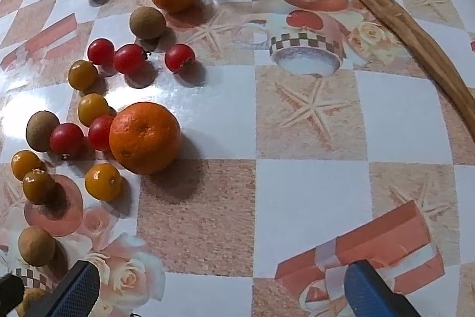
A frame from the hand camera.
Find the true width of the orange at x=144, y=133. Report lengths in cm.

Looks like 3.7 cm.

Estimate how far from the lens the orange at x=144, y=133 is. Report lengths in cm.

The depth is 14.0 cm.

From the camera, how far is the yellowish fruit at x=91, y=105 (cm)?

Looks like 16.4 cm.

